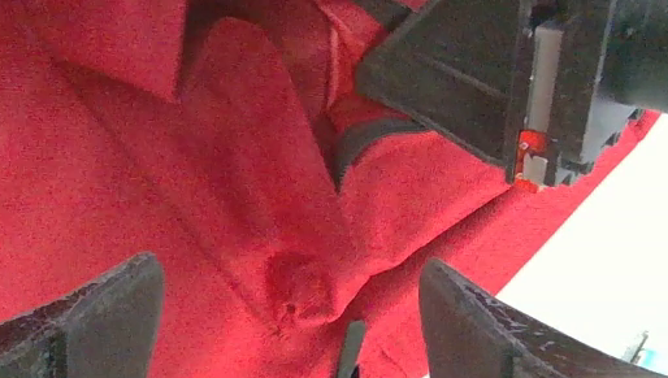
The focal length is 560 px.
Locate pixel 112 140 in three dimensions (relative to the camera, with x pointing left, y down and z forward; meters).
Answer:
(0.079, -0.017, 0.197)

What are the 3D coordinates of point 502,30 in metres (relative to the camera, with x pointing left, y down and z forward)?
(-0.047, -0.044, 0.160)

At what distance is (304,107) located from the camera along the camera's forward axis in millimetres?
214

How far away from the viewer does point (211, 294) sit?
0.21 metres

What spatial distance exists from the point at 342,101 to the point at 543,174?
0.09 m

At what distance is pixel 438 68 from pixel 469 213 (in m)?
0.08

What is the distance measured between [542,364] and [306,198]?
0.13m

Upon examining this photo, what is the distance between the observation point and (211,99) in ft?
0.66

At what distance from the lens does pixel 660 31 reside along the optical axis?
0.416ft

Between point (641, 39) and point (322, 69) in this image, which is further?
point (322, 69)

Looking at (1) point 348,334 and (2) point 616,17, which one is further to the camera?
(1) point 348,334

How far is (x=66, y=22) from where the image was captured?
0.17 metres

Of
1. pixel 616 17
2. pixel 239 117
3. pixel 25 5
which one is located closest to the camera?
pixel 616 17

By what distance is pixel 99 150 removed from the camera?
0.20 metres

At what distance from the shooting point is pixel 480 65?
172 mm

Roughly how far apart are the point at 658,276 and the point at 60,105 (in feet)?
1.11

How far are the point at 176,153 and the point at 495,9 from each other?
11.6 cm

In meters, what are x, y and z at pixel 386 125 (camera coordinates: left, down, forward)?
(-0.019, -0.023, 0.210)

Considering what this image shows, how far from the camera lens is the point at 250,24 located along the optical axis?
7.67 inches

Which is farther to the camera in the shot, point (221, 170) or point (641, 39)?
point (221, 170)

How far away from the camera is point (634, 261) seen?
339 mm

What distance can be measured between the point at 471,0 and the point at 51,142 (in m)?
0.14

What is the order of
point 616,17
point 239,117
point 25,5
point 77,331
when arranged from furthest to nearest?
point 239,117
point 25,5
point 616,17
point 77,331
